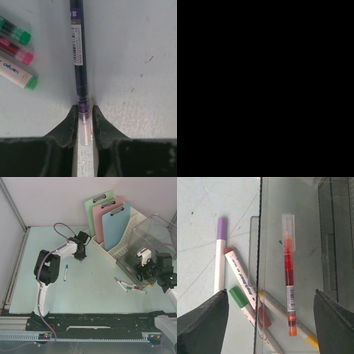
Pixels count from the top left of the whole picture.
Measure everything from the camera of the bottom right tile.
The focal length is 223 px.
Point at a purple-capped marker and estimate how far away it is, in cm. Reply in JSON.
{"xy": [219, 257], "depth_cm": 30.6}
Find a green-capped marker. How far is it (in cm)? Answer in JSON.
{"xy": [240, 303], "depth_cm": 30.5}
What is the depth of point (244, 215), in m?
0.320
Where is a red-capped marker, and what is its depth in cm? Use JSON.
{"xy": [235, 269], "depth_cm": 30.4}
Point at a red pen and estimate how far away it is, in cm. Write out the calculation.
Pixel: (288, 284)
Opposite edges: (288, 213), (290, 336)
Size in the image = sqrt((290 - 288)^2 + (336 - 213)^2) = 123 px
True size ≈ 14.1 cm
Depth = focal length * true size / size in the image = 223 * 14.1 / 123 = 25.6 cm
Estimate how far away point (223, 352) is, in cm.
30.9
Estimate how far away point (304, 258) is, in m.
0.324
